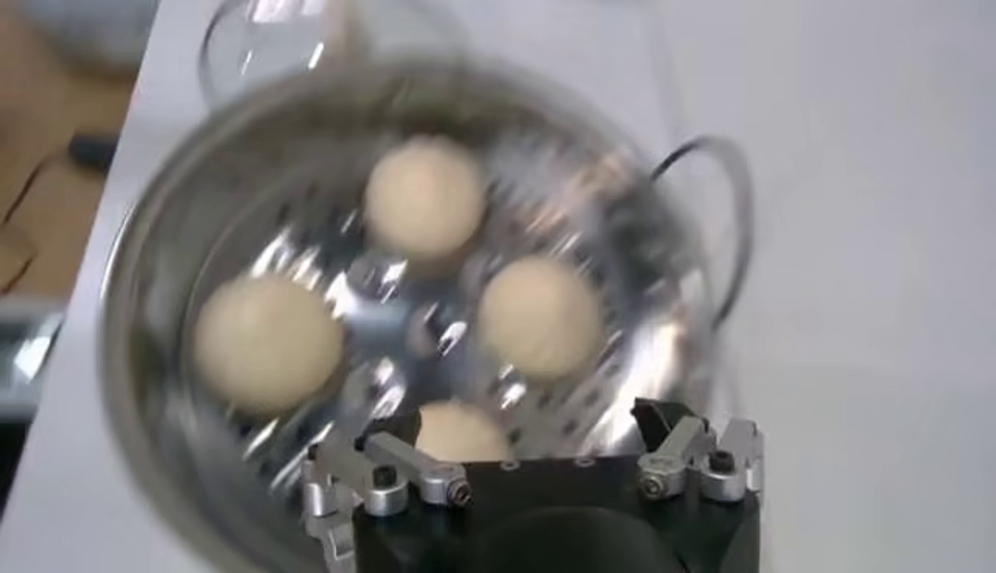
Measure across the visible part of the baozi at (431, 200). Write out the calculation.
Real size ~ 7.1 cm
Edges: (370, 175), (479, 220)
Size in pixels = sqrt((479 - 370)**2 + (220 - 175)**2) = 118 px
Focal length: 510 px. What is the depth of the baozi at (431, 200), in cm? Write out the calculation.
Distance from the camera = focal length * real size / size in pixels = 510 * 7.1 / 118 = 30.7 cm
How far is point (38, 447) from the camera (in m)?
0.383
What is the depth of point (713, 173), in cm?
59.3
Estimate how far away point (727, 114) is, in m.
0.637
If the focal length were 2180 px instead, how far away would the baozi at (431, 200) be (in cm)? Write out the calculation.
Distance from the camera = focal length * real size / size in pixels = 2180 * 7.1 / 118 = 131.2 cm
